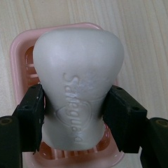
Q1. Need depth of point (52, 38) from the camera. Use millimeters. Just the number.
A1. 74

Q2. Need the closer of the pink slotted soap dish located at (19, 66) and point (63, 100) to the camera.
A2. point (63, 100)

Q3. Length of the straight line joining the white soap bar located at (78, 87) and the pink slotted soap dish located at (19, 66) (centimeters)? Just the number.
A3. 6.2

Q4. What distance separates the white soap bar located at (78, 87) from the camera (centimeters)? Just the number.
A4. 7.8

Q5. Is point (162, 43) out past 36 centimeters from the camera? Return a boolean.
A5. false

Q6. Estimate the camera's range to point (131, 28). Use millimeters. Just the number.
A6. 170

